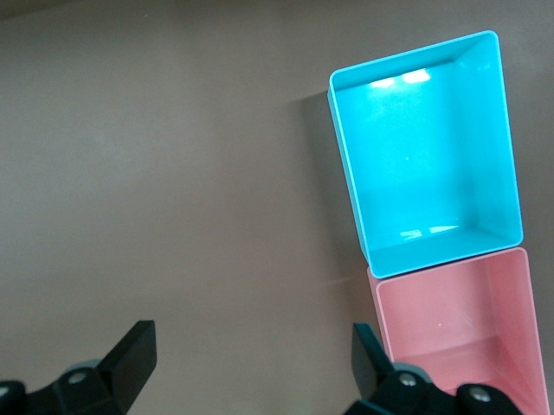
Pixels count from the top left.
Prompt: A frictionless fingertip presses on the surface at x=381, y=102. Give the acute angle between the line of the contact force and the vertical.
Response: about 0°

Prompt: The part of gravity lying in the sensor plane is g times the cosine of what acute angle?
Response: about 80°

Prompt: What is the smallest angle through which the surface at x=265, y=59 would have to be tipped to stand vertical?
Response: about 90°

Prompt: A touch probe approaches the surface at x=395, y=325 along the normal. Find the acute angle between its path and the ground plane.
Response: about 90°

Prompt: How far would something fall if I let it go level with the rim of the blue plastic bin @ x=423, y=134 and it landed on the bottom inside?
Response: about 9.6 centimetres

